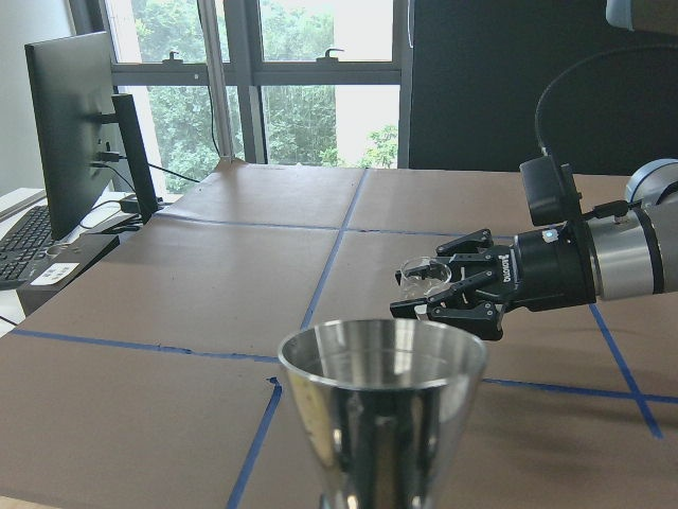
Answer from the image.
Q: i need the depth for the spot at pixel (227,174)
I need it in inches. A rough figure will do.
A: 51 in
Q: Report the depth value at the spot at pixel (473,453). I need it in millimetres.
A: 479 mm
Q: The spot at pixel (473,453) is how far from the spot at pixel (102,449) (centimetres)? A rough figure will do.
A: 37 cm
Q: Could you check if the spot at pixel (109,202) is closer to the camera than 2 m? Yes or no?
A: Yes
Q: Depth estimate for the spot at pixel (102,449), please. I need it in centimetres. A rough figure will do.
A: 49 cm
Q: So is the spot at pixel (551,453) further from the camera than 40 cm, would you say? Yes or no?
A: Yes
